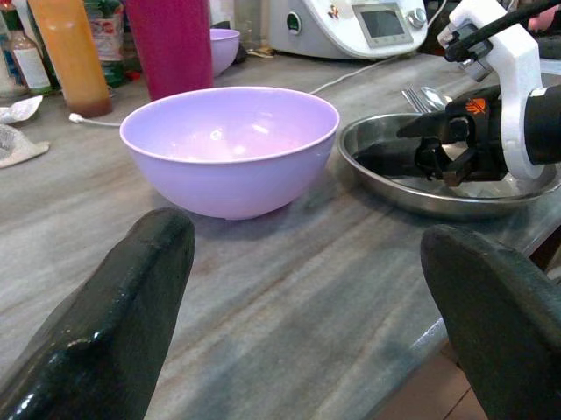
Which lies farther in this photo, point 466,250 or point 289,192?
point 289,192

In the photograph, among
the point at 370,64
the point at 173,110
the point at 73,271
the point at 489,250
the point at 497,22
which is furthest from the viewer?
the point at 370,64

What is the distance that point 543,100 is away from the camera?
0.20 meters

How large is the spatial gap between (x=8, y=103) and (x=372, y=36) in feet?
1.90

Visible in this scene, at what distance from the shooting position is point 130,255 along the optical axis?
0.07 meters

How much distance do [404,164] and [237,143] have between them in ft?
0.45

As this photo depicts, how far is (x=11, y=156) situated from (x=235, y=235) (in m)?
0.26

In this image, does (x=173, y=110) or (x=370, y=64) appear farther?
(x=370, y=64)

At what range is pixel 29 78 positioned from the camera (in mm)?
489

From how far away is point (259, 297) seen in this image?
0.19 metres

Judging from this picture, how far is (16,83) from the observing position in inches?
19.65

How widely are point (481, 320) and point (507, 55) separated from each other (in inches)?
7.14

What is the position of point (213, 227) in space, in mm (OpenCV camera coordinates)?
(-48, 10, 245)

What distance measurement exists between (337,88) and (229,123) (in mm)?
278

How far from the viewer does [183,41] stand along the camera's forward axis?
41.1 cm

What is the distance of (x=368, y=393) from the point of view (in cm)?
15.0

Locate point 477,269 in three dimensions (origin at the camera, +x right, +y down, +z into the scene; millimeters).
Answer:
(41, 12, 76)

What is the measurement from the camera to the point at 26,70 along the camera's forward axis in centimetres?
48.4

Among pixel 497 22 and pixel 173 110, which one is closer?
pixel 497 22

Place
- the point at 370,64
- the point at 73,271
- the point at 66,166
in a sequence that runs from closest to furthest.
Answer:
the point at 73,271, the point at 66,166, the point at 370,64

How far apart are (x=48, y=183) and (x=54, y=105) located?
23.3 centimetres

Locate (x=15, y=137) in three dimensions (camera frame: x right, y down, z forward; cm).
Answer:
(-26.2, -7.3, 34.5)

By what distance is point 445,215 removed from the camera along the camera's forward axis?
0.779 ft
